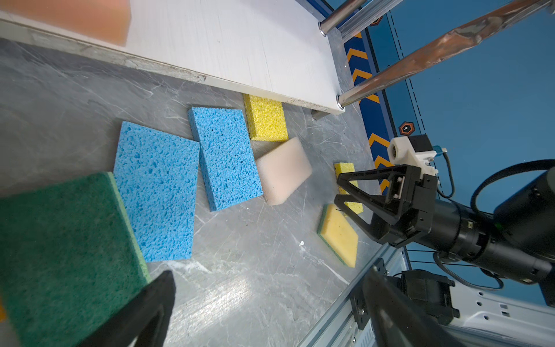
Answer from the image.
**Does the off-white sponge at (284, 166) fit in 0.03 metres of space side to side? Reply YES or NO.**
NO

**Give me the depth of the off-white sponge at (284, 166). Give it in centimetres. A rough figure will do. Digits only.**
31

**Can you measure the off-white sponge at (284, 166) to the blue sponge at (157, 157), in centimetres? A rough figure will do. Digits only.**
18

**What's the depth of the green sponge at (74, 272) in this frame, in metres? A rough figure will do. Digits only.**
0.14

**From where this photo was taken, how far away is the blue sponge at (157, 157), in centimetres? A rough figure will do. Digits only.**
20

